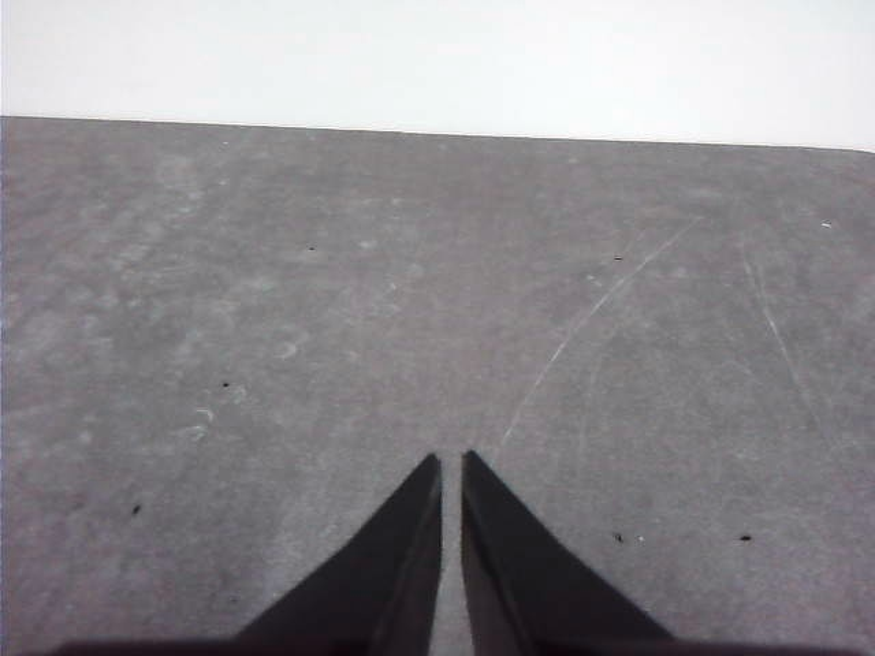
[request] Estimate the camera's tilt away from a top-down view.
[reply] approximately 55 deg
